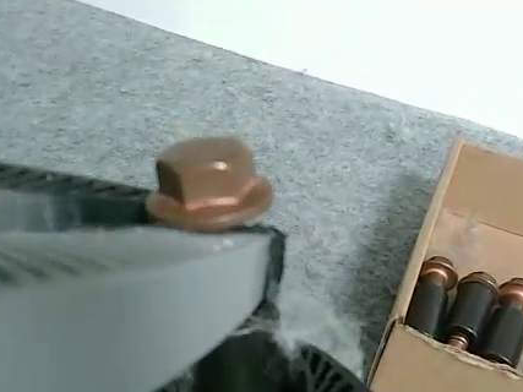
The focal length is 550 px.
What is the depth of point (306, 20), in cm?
46.7
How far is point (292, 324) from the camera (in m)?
0.262
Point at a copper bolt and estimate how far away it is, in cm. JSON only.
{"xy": [211, 190], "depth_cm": 8.7}
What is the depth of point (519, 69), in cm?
43.0
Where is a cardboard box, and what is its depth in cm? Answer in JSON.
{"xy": [508, 217], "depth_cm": 33.4}
